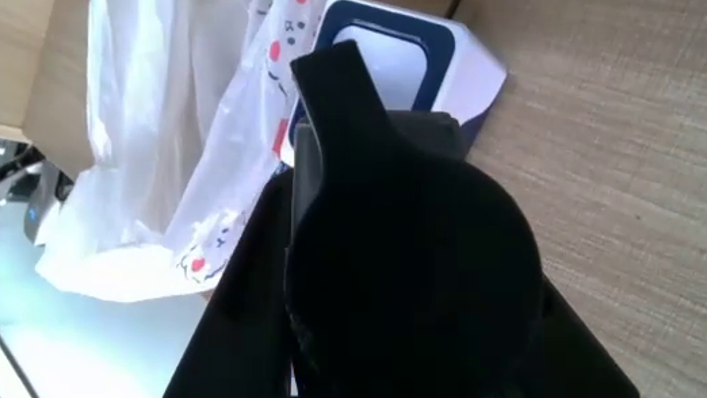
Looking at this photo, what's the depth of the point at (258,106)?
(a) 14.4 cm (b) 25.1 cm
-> (b)
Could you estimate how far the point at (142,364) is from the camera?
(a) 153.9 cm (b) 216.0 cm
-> (a)
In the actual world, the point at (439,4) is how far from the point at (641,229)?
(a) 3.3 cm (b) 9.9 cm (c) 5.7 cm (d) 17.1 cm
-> (d)
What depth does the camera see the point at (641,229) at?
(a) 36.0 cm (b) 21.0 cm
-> (b)
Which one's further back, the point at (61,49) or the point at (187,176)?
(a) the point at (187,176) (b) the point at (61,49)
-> (b)
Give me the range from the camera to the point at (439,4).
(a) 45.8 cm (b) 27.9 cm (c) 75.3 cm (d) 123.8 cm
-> (b)
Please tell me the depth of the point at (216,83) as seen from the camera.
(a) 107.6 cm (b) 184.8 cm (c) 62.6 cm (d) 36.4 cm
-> (d)
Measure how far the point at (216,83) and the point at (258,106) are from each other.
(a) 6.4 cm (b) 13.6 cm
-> (b)
